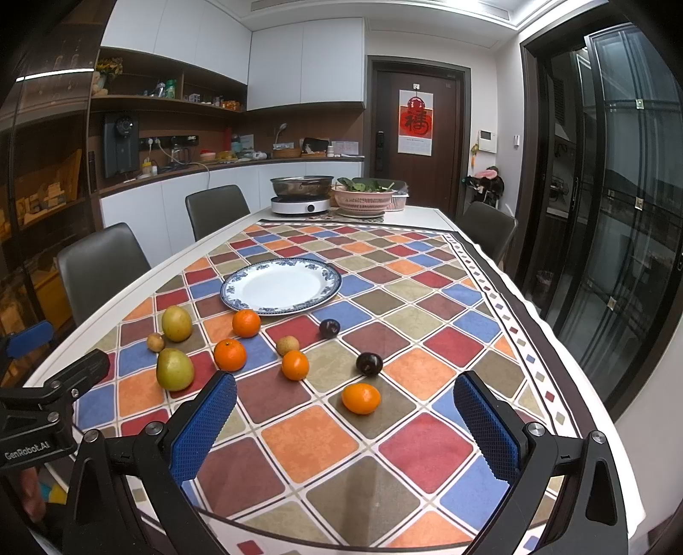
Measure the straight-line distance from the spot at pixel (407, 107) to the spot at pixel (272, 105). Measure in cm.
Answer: Roughly 123.4 cm.
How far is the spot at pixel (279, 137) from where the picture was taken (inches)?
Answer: Roughly 82.0 in.
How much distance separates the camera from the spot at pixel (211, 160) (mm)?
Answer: Roughly 1596 mm.
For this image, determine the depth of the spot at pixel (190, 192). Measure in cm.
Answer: Roughly 121.8 cm.
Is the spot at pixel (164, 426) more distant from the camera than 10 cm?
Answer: Nope.
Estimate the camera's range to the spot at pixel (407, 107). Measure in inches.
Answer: Roughly 78.2 in.
